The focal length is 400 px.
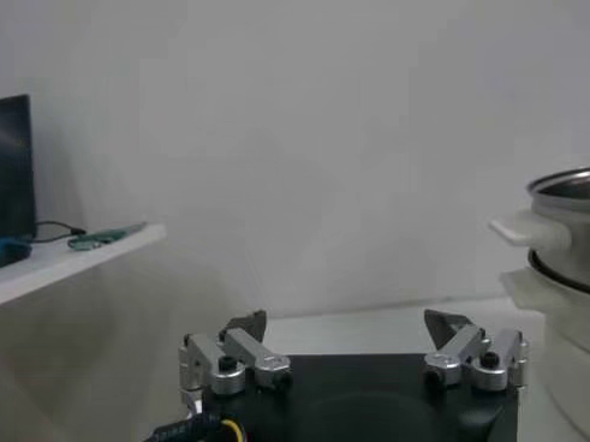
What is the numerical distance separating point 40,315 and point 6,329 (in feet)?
0.313

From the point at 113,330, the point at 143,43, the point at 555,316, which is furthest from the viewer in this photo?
the point at 113,330

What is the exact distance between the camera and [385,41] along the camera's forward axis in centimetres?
62.2

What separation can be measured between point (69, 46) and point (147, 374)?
0.648m

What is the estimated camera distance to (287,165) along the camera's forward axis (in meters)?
0.694

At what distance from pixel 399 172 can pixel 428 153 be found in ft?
0.183

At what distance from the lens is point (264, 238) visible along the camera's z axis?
727 mm

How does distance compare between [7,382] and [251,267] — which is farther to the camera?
[7,382]

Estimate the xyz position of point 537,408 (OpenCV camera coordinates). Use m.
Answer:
(0.246, 0.190, 0.376)

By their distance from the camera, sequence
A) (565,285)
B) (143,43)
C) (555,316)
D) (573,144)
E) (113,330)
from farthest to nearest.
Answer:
(113,330) → (143,43) → (573,144) → (555,316) → (565,285)

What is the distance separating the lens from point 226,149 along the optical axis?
0.715 m

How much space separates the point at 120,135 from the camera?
0.756m

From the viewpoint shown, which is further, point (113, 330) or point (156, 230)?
point (113, 330)

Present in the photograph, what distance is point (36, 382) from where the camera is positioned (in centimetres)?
89.9

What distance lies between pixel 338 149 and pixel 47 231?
58.9cm

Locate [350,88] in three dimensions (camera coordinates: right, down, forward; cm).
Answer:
(9.2, -21.8, 64.7)

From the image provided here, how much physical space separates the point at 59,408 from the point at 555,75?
1161 millimetres

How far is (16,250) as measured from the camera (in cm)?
49.5

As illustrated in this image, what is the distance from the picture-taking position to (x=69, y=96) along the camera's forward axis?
0.767 meters

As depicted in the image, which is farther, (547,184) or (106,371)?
(106,371)

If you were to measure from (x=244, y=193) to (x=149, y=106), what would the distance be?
0.765ft

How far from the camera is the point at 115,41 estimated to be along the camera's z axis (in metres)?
0.726

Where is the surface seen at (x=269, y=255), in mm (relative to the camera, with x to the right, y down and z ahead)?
(-44, 63, 730)
